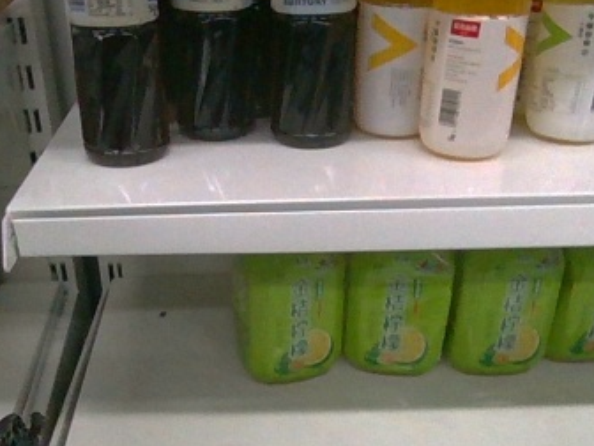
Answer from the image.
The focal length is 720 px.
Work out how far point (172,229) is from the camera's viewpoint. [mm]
467 millimeters
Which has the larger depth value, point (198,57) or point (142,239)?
point (198,57)
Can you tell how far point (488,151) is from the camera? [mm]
531 millimeters
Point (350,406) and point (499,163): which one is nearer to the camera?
point (499,163)
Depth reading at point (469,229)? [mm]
479 millimeters
